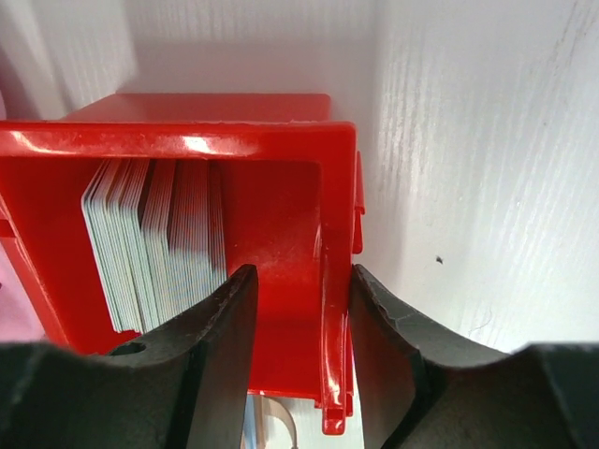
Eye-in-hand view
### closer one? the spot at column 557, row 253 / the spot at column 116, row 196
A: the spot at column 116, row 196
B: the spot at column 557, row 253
A

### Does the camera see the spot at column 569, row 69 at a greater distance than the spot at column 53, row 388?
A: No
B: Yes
B

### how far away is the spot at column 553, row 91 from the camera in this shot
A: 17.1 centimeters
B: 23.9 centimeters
A

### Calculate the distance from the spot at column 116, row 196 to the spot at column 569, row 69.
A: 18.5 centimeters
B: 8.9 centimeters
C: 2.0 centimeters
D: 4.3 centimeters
A

